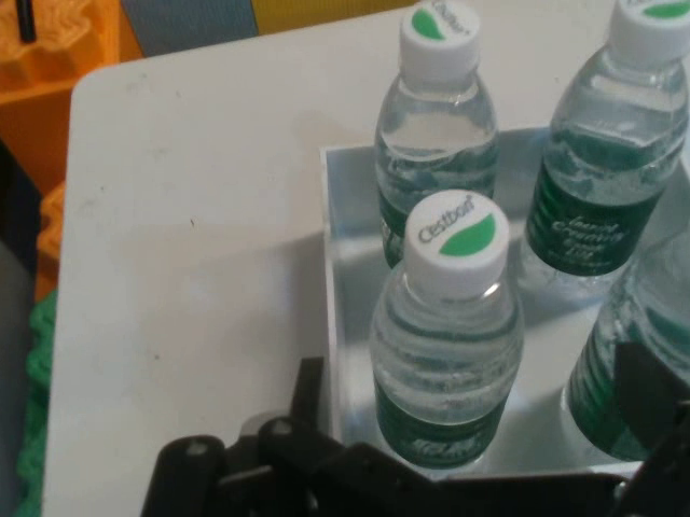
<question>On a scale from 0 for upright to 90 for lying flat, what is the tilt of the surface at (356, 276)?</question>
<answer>approx. 88°</answer>
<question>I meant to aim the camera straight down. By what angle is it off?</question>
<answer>approx. 35°</answer>
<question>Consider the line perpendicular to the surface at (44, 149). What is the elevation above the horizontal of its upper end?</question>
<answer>approx. 1°</answer>
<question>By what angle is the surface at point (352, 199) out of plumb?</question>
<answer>approx. 3°</answer>
